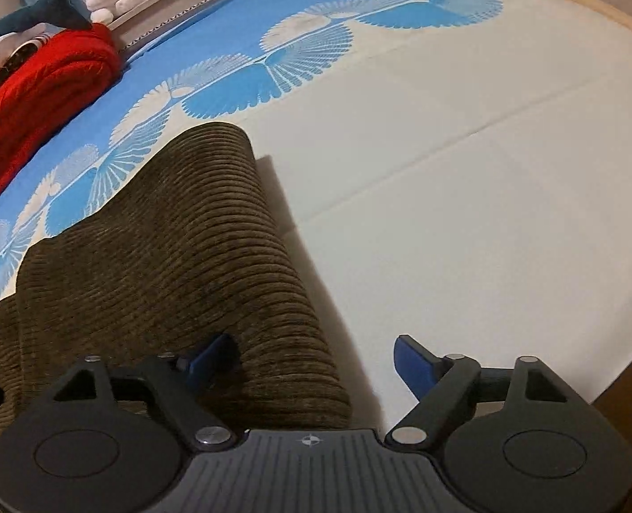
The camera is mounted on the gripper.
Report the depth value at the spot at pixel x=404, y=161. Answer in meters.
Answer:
Approximately 0.251 meters.
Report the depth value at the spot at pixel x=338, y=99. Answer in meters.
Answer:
Approximately 0.321 meters.
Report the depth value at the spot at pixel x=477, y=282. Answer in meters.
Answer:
Approximately 0.185 meters.
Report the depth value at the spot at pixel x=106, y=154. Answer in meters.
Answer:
Approximately 0.454 meters.
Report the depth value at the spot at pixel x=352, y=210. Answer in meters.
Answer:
Approximately 0.240 meters.
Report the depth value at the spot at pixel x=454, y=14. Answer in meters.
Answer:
Approximately 0.380 meters.
